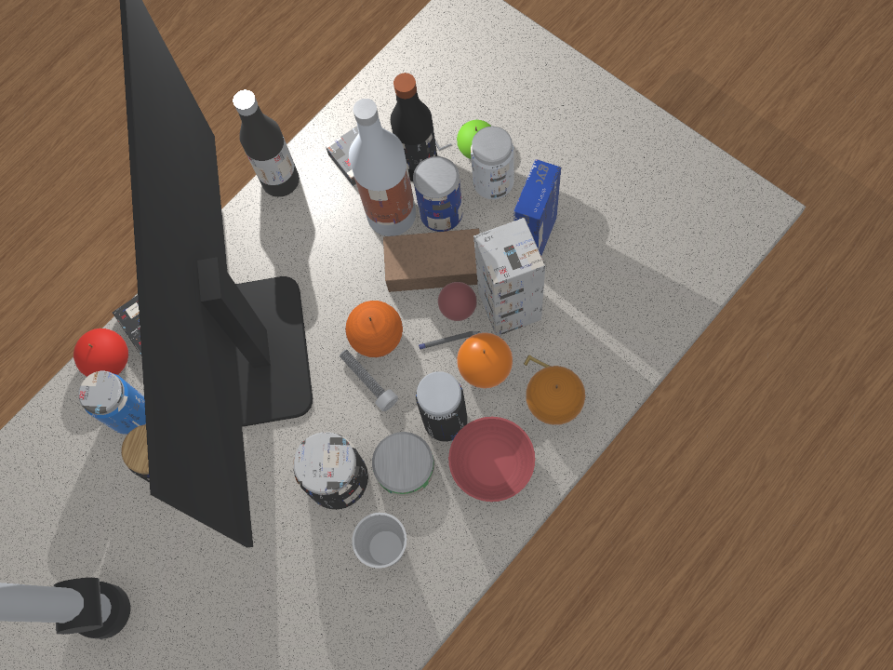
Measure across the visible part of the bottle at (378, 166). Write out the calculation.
Actual size ~ 7.3 cm
Endpoints: (353, 173), (406, 160)
Size in pixels = sqrt((406 - 353)**2 + (173 - 160)**2) = 55 px
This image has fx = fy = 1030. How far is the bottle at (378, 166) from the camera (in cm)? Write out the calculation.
Depth = focal length * actual size / size in pixels = 1030 * 7.3 / 55 = 136.7 cm
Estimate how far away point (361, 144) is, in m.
1.360
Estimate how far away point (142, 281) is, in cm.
103.3
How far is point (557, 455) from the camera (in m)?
1.443
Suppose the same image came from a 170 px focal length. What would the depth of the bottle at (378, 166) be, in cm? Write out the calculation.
Depth = focal length * actual size / size in pixels = 170 * 7.3 / 55 = 22.6 cm
